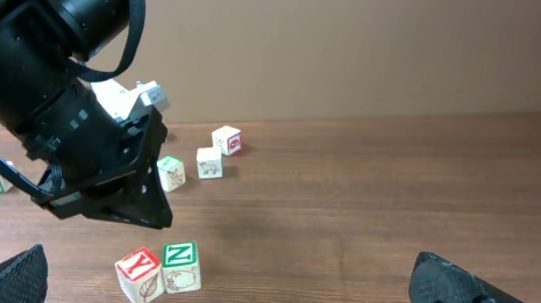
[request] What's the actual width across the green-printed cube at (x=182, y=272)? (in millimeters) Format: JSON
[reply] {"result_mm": 31}
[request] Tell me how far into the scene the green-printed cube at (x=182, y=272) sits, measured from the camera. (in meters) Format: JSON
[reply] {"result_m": 0.319}
